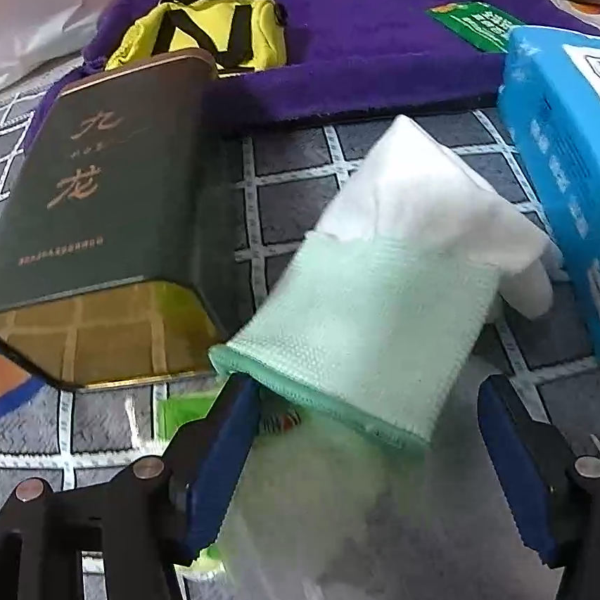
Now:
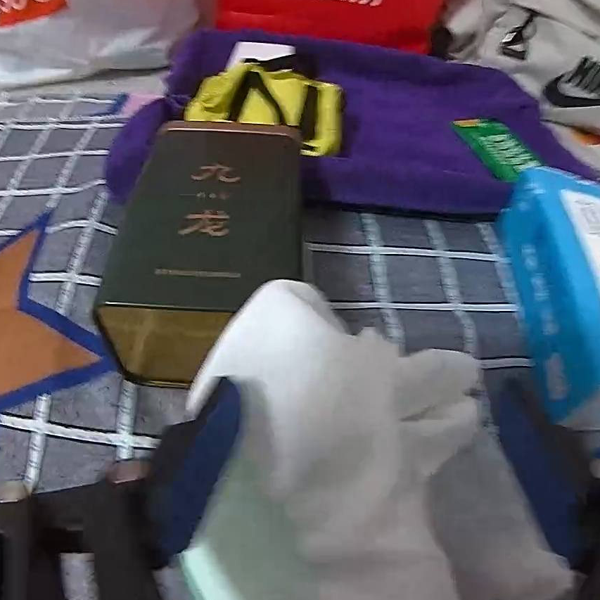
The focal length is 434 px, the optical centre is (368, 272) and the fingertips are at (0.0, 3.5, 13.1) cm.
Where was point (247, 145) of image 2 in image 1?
[139, 83]
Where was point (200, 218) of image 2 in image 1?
[70, 181]
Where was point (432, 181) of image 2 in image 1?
[398, 71]
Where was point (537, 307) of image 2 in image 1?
[563, 198]
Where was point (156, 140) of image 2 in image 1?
[50, 111]
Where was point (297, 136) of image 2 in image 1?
[208, 56]
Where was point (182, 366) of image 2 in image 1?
[121, 363]
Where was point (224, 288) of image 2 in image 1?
[103, 258]
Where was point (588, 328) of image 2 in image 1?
out of view
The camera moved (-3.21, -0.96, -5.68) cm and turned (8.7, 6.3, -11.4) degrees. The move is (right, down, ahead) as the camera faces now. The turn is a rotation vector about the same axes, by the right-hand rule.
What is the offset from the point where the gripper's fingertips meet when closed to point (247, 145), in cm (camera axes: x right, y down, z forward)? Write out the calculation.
Same point in image 1: (139, 83)
Lens distortion: too large to triangulate
Depth by eye ≈ 19.8 cm
Right of the camera ≈ -5.9 cm
Down from the camera ≈ -6.1 cm
From the fingertips = (right, down, depth) − fingertips = (-5.9, -6.1, 19.8) − (0.0, 3.5, 13.1) = (-5.9, -9.6, 6.7) cm
Between the fingers? no
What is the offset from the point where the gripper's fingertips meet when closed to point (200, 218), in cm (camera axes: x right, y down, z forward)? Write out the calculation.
Same point in image 1: (70, 181)
Lens distortion: too large to triangulate
Depth by eye ≈ 16.0 cm
Right of the camera ≈ -6.6 cm
Down from the camera ≈ -2.1 cm
From the fingertips = (right, down, depth) − fingertips = (-6.6, -2.1, 16.0) − (0.0, 3.5, 13.1) = (-6.6, -5.6, 2.9) cm
Between the fingers? no
